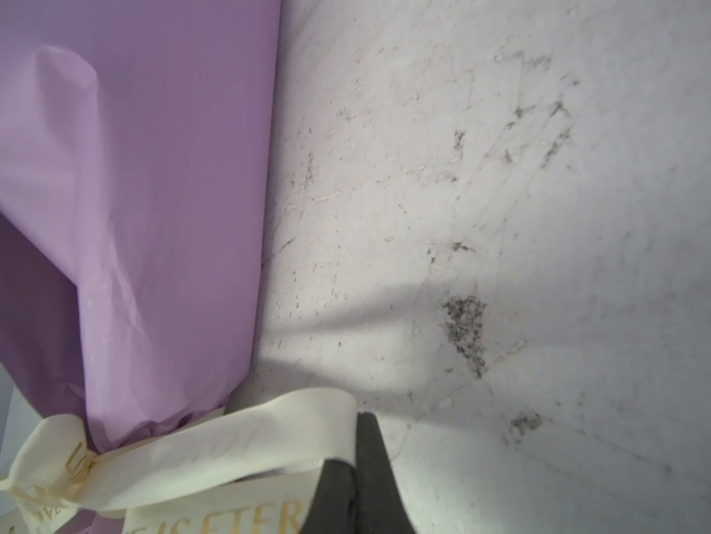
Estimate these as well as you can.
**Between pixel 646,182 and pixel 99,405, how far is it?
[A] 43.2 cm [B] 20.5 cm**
[B]

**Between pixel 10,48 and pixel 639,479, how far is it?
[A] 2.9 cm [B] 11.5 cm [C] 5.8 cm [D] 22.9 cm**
[D]

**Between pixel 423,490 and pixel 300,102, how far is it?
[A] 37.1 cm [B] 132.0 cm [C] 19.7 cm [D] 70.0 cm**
[C]

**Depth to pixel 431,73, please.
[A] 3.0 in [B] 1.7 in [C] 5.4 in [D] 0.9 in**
[C]

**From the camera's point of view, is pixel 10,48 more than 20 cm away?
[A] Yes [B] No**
[B]

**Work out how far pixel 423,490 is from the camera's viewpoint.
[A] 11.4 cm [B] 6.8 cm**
[A]

